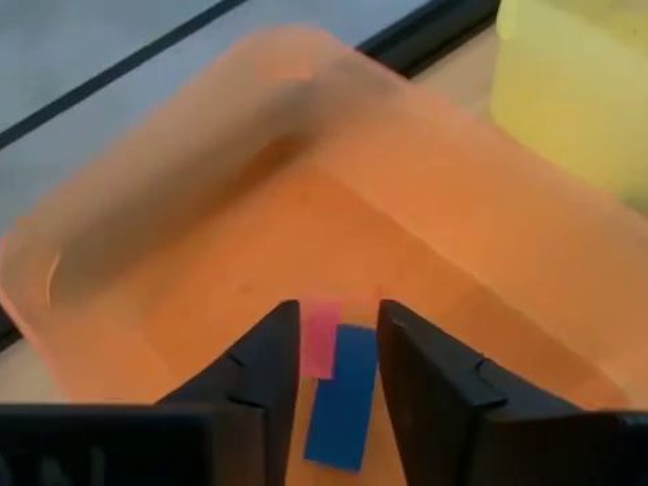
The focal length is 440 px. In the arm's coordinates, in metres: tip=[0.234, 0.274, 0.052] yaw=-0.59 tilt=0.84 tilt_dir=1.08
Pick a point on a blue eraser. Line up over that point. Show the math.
Blue eraser: pixel (342, 397)
Spot straight below the gripper: (347, 373)
Gap right in the image: about -0.002 m
Gap up in the image: about -0.009 m
Image right, in the arm's axes = (cos(yaw), sin(yaw)) = (cos(-0.59), sin(-0.59)) = (0.831, -0.556)
Image up, in the arm's axes = (-sin(yaw), cos(yaw)) = (0.556, 0.831)
Move = gap right * image right + gap up * image up = -0.002 * (0.831, -0.556) + (-0.009) * (0.556, 0.831) = (-0.007, -0.006) m
Target = tip + move = (0.234, 0.274) + (-0.007, -0.006) = (0.227, 0.268) m
Distance to move = sqrt((-0.007)^2 + (-0.006)^2) = 0.009 m
Lined up before the move (within 0.02 m)? 0.009 < 0.02, so yes
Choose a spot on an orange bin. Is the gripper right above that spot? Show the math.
Orange bin: pixel (273, 176)
Spot straight below the gripper: (347, 373)
Gap right in the image: about -0.031 m
Gap up in the image: about 0.091 m
Image right, in the arm's axes = (cos(yaw), sin(yaw)) = (cos(-0.59), sin(-0.59)) = (0.831, -0.556)
Image up, in the arm's axes = (-sin(yaw), cos(yaw)) = (0.556, 0.831)
Move = gap right * image right + gap up * image up = -0.031 * (0.831, -0.556) + 0.091 * (0.556, 0.831) = (0.025, 0.093) m
Target = tip + move = (0.234, 0.274) + (0.025, 0.093) = (0.259, 0.367) m
Distance to move = sqrt(0.025^2 + 0.093^2) = 0.096 m
Lined up (within 0.02 m)? 0.096 >= 0.02, so no
